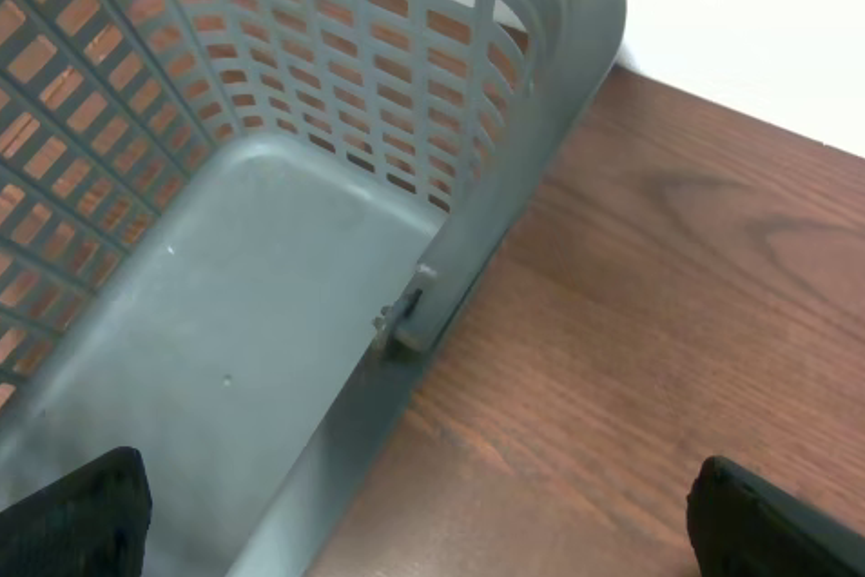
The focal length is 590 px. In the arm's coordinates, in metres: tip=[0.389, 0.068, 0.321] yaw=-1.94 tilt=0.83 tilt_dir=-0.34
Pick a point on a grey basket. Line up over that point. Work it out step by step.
Grey basket: pixel (198, 153)
Going straight down, the gripper lands at: (438, 504)
Gap right in the image ≈ -0.183 m
Gap up in the image ≈ 0.249 m
Image right, in the arm's axes = (cos(yaw), sin(yaw)) = (cos(-1.94), sin(-1.94)) = (-0.361, -0.933)
Image up, in the arm's axes = (-sin(yaw), cos(yaw)) = (0.933, -0.361)
Move = gap right * image right + gap up * image up = -0.183 * (-0.361, -0.933) + 0.249 * (0.933, -0.361) = (0.298, 0.081) m
Target = tip + move = (0.389, 0.068) + (0.298, 0.081) = (0.687, 0.149) m
Length of the move = sqrt(0.298^2 + 0.081^2) = 0.309 m
Lined up before moving (within 0.02 m)? 0.309 >= 0.02, so no
